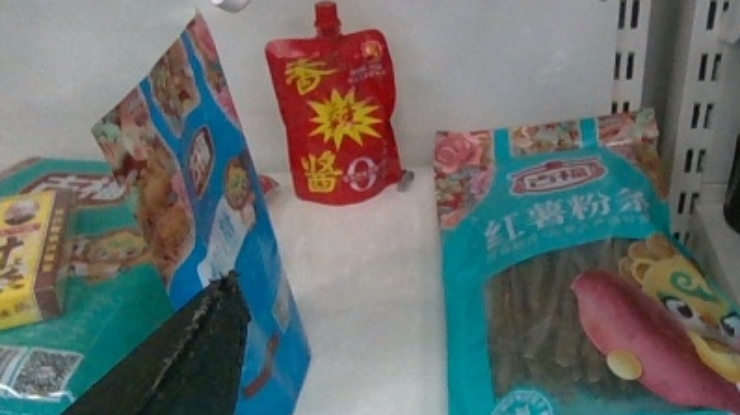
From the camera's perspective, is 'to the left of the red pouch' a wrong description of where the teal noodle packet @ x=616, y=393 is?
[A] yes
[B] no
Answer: A
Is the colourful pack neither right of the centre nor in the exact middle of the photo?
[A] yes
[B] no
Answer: A
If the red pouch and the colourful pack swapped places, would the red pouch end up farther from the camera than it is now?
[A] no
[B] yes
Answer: A
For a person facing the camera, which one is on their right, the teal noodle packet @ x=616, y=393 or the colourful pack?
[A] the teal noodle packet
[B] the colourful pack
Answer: B
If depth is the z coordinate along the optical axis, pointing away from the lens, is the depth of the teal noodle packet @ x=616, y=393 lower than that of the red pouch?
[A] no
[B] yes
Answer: B
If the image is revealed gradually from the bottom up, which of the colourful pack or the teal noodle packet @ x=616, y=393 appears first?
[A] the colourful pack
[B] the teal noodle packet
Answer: B
